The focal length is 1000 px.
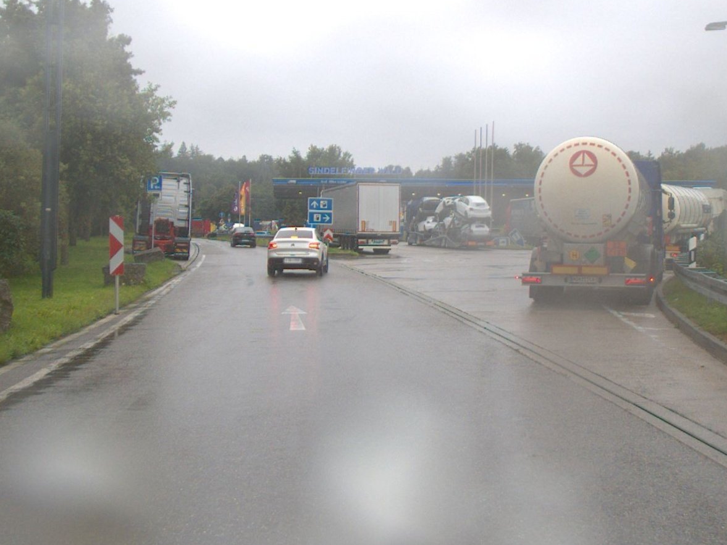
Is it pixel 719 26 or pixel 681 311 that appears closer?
pixel 681 311

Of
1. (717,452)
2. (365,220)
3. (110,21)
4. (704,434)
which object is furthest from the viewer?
(365,220)

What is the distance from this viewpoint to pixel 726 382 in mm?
10012

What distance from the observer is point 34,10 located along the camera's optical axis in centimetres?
3921

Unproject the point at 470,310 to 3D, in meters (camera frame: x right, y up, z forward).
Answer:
(2.11, -0.71, 19.72)

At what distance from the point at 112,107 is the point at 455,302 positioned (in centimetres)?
1438

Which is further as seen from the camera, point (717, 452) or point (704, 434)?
point (704, 434)

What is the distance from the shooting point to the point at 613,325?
15950 millimetres

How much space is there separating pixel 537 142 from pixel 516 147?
431mm

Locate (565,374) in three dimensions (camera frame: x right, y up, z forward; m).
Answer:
(2.14, -1.03, 10.57)

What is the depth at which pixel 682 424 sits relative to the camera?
26.3 feet

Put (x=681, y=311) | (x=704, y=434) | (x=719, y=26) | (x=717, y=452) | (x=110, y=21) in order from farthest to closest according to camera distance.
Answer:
(x=110, y=21) → (x=719, y=26) → (x=681, y=311) → (x=704, y=434) → (x=717, y=452)

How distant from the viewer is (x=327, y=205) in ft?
197

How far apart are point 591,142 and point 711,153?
8.18 ft

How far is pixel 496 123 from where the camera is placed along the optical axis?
20.0 metres

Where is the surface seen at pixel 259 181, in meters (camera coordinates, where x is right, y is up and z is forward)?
(-6.24, 5.20, 59.53)

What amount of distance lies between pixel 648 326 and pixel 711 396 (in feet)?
22.1

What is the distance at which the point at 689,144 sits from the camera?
18.9 meters

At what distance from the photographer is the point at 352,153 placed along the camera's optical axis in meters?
57.1

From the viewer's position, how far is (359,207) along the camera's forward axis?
56967mm

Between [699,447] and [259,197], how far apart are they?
5342 centimetres

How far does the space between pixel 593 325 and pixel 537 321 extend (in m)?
1.03

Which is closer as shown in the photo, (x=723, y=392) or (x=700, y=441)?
(x=700, y=441)
